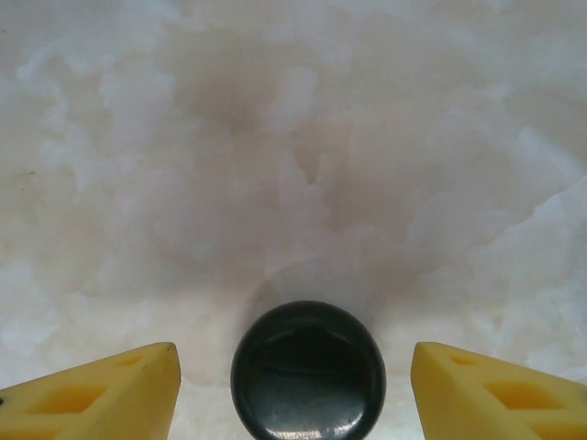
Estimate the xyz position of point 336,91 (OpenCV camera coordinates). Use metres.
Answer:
(0.015, -0.047, 0.128)

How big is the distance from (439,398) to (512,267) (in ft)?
0.225

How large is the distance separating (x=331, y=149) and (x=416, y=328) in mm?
69

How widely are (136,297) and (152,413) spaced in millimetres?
60

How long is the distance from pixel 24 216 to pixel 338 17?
0.448ft

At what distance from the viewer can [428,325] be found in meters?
0.125

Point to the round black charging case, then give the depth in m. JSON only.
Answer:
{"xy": [307, 371], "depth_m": 0.108}

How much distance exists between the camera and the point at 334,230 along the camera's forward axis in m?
0.127

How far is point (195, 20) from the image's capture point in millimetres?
130

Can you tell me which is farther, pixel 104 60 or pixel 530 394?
pixel 104 60

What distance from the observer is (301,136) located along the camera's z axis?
12.8 centimetres

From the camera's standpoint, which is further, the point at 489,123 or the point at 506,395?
the point at 489,123

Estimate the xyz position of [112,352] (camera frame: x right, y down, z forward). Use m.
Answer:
(-0.066, 0.047, 0.131)

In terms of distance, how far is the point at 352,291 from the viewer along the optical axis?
12.7 centimetres

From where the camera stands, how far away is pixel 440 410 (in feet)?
0.251

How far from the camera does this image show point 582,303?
12.3 cm

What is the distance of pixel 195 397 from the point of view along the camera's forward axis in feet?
0.424
